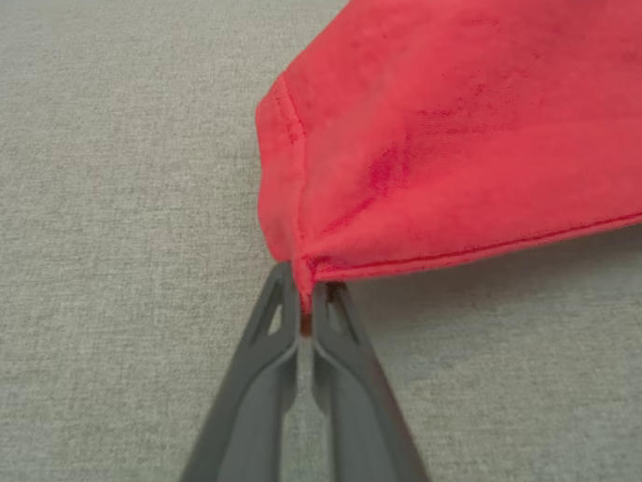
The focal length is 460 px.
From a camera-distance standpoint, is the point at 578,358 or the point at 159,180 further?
the point at 159,180

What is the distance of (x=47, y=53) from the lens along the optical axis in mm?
258

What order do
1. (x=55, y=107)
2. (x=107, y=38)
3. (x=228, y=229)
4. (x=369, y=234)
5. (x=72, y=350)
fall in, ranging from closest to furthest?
(x=369, y=234), (x=72, y=350), (x=228, y=229), (x=55, y=107), (x=107, y=38)

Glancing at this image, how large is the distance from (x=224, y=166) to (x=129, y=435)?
0.108m

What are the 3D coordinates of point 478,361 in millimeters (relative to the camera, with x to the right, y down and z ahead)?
(47, 36, 138)

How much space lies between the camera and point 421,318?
146mm

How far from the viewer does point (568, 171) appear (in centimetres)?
14.1

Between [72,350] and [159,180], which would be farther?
[159,180]

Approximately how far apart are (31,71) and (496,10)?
0.238 m

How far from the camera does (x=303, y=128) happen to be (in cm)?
14.5

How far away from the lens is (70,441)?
0.391ft

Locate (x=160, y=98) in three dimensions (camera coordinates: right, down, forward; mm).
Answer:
(-78, -70, 219)

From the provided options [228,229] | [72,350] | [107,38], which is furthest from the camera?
[107,38]

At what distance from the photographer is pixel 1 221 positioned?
16.6 cm

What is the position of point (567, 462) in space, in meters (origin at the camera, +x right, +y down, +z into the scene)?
(0.066, 0.059, 0.122)

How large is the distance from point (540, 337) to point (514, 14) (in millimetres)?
102

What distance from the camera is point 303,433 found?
12.1cm

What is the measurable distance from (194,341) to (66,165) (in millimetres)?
106

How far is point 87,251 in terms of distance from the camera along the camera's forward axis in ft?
0.518

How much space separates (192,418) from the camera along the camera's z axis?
0.124 metres

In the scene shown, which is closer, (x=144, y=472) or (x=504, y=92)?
(x=144, y=472)

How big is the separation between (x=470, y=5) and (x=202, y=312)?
12.7 centimetres

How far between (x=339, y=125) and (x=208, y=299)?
6.9cm
